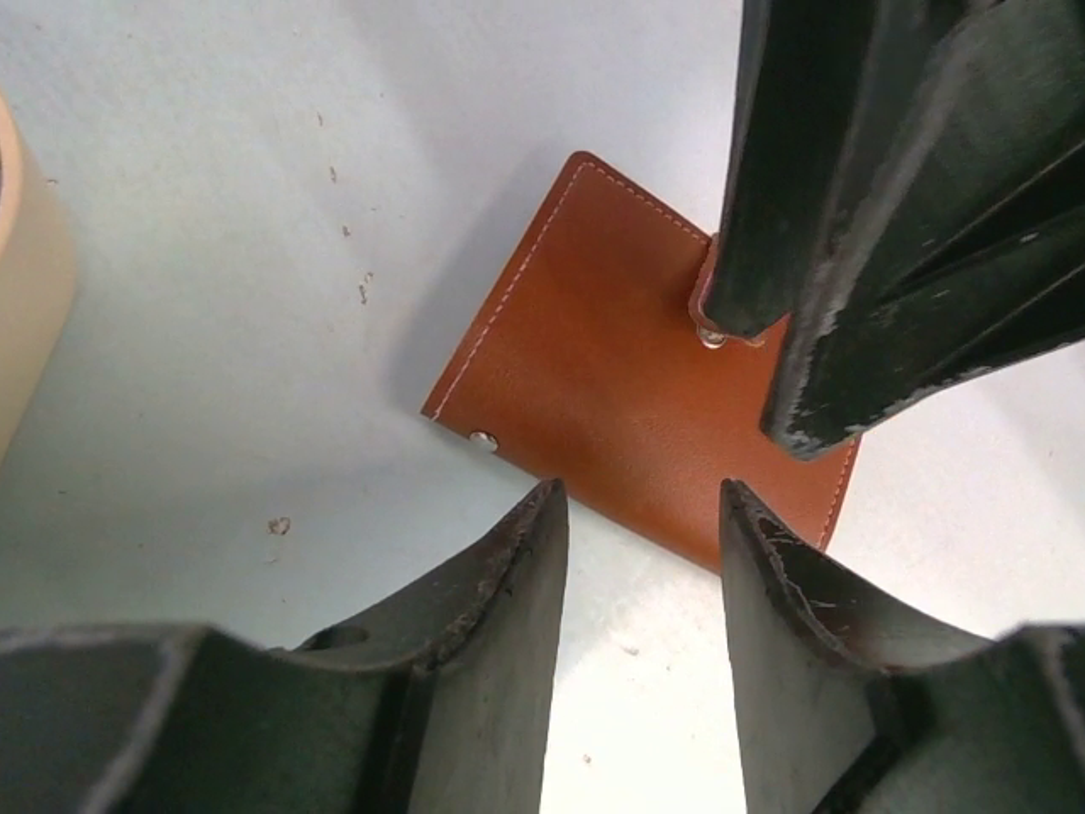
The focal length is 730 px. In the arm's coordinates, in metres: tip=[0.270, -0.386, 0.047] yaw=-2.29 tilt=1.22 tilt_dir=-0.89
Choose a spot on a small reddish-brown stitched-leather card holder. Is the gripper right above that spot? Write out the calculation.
Small reddish-brown stitched-leather card holder: pixel (589, 385)
Going straight down, the gripper lands at: (601, 512)
Offset right in the image ~ -0.007 m
Offset up in the image ~ 0.029 m
Image right, in the arm's axes = (cos(yaw), sin(yaw)) = (cos(-2.29), sin(-2.29)) = (-0.659, -0.752)
Image up, in the arm's axes = (-sin(yaw), cos(yaw)) = (0.752, -0.659)
Move = offset right * image right + offset up * image up = -0.007 * (-0.659, -0.752) + 0.029 * (0.752, -0.659) = (0.026, -0.014) m
Target = tip + move = (0.270, -0.386) + (0.026, -0.014) = (0.296, -0.400) m
Distance to move = sqrt(0.026**2 + (-0.014)**2) = 0.030 m
Lined up (within 0.02 m)? 0.030 >= 0.02, so no
